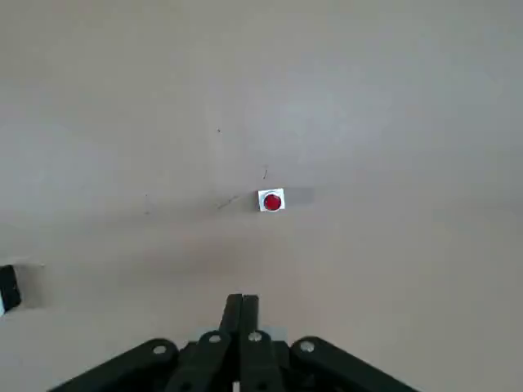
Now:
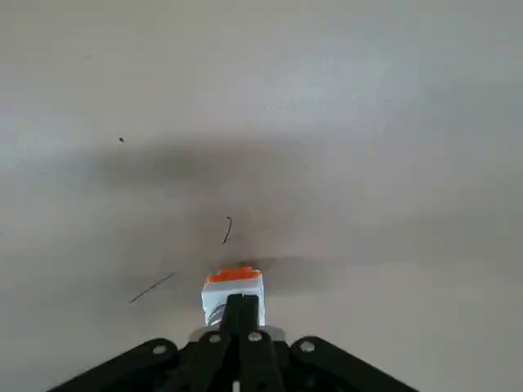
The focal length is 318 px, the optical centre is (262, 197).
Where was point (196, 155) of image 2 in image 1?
[252, 137]
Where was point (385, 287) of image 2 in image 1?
[340, 200]
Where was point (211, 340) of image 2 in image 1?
on the gripper
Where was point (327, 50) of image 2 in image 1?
[309, 92]
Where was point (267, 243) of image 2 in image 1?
[284, 178]
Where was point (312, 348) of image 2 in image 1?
on the gripper
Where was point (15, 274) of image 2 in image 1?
[164, 195]
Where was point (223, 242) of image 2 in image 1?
[263, 178]
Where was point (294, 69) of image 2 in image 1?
[295, 100]
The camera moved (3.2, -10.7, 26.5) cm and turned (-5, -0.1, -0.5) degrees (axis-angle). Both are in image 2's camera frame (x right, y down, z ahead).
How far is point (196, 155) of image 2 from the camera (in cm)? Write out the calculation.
Same point in image 1: (252, 137)
Lens distortion: small
Corrected for the turn = (252, 137) rotated by (5, 0.1, 0.5) degrees = (253, 108)
Disparity in x = 253 - 196 = 57 px
Pixels from centre = 253 - 262 = -9 px
Depth = (focal length * move right - pixels from centre * move ahead) / disparity = (318 * 3.2 - (-9) * 26.5) / 57 = (1017.6 - (-238.5)) / 57 = 1256.1 / 57 = 22.0 cm
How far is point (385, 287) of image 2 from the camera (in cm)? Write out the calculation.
Same point in image 1: (340, 200)
Lens distortion: small
Corrected for the turn = (340, 200) rotated by (5, 0.1, 0.5) degrees = (341, 173)
Disparity in y = 173 - 287 = -114 px
Pixels from centre = 173 - 197 = -24 px
Depth = (focal length * move down - pixels from centre * move ahead) / disparity = (318 * (-10.7) - (-24) * 26.5) / (-114) = (-3402.6 - (-636)) / (-114) = -2766.6 / (-114) = 24.3 cm
